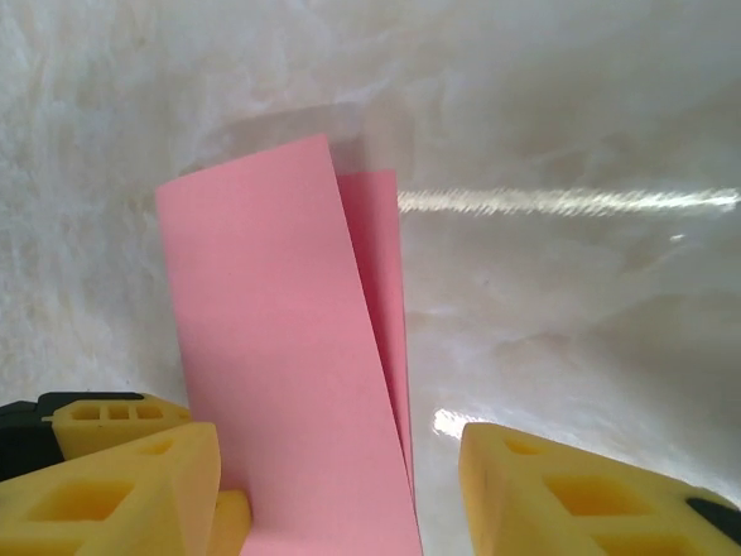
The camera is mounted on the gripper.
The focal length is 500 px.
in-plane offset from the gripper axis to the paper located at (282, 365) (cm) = 1.8 left and 2.9 down
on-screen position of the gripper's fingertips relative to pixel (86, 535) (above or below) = above
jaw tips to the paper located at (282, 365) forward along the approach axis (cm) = 6.1
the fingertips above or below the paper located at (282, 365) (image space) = below
